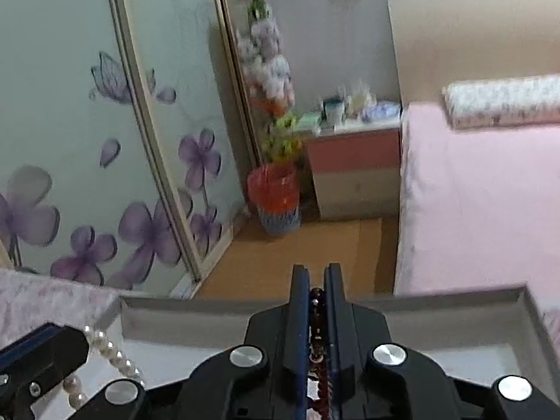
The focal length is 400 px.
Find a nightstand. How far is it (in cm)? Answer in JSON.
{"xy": [355, 159], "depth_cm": 185.0}
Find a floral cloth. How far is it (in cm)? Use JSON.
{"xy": [540, 97], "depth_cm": 147.3}
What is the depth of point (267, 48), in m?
1.909
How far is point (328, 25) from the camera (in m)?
1.982
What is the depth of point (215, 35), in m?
1.991
